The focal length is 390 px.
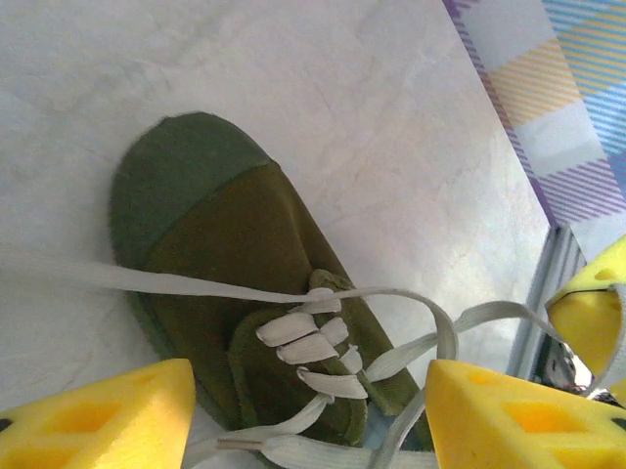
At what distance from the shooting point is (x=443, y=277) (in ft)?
1.095

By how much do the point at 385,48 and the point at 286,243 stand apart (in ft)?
0.866

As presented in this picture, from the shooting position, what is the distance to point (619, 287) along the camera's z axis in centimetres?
11.8

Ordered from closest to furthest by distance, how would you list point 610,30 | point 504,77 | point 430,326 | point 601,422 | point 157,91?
point 601,422 → point 157,91 → point 430,326 → point 610,30 → point 504,77

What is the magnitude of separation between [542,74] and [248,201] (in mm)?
513

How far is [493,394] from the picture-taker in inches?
2.84

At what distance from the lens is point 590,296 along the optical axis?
118mm

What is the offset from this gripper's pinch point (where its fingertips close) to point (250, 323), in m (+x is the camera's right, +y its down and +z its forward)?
(-0.024, 0.001, 0.066)

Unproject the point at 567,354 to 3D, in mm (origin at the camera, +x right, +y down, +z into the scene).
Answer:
(307, 140, 448)

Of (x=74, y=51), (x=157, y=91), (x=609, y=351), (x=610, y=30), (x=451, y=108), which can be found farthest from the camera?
(x=610, y=30)

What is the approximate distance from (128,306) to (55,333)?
29 mm

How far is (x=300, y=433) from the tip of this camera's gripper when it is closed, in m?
0.088

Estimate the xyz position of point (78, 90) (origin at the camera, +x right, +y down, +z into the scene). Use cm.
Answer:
(-10.5, -6.7, 17.4)

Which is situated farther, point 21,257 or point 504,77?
point 504,77

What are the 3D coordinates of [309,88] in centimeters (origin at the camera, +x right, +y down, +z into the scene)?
(0.2, -10.6, 27.4)

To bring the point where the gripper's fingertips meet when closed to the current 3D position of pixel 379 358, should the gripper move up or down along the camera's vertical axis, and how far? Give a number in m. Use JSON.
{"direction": "down", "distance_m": 0.019}

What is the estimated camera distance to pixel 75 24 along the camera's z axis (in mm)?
180

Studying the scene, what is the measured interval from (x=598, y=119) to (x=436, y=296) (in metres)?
0.380

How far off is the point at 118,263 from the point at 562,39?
56.8cm

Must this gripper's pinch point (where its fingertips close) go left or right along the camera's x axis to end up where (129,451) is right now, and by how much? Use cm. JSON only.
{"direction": "left", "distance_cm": 3.0}

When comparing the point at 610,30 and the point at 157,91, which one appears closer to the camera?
the point at 157,91

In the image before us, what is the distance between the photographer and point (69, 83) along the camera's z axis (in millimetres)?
173

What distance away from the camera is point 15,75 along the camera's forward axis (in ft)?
0.525

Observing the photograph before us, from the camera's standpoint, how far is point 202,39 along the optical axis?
225mm

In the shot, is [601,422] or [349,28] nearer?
[601,422]

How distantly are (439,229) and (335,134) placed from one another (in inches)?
5.39

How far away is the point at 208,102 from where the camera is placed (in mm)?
218
